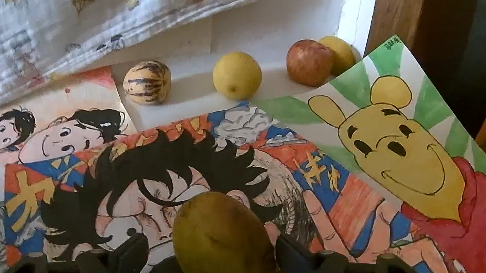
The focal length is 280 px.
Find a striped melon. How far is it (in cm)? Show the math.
Pixel: (147, 82)
Edge pixels: (122, 82), (171, 82)
Size in the image = 171 - 122 = 49 px
Physical size ≈ 5.4 cm
Distance = focal length * physical size / size in the image = 280 * 5.4 / 49 = 30.9 cm
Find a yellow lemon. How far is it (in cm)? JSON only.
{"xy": [237, 75], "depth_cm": 29.5}
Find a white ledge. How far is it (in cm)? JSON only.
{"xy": [193, 88], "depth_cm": 33.8}
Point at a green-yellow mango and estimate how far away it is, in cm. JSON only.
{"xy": [226, 255], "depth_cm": 12.7}
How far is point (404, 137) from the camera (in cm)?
27.5
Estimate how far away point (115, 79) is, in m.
0.338
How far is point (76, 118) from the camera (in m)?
0.295
